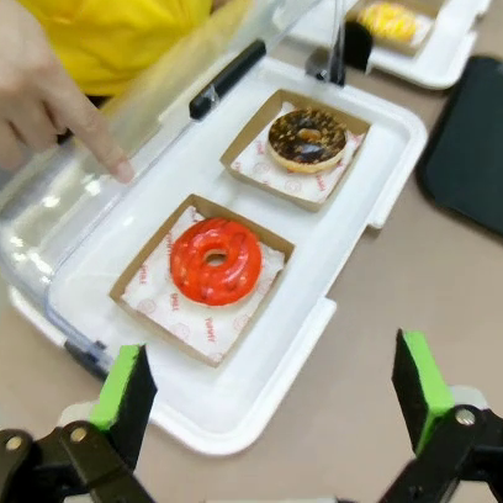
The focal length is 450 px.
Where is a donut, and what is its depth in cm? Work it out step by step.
Position in the image: (217, 255)
Endpoints: (170, 262), (261, 262)
Apparent size = 261 - 170 = 91 px
Real size ≈ 8.8 cm
Depth = focal length · real size / apparent size = 450 · 8.8 / 91 = 43.5 cm
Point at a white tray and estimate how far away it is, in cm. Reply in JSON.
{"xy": [437, 65], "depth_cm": 61.3}
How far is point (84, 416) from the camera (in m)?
0.107
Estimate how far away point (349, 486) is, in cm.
33.5
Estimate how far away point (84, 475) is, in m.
0.082
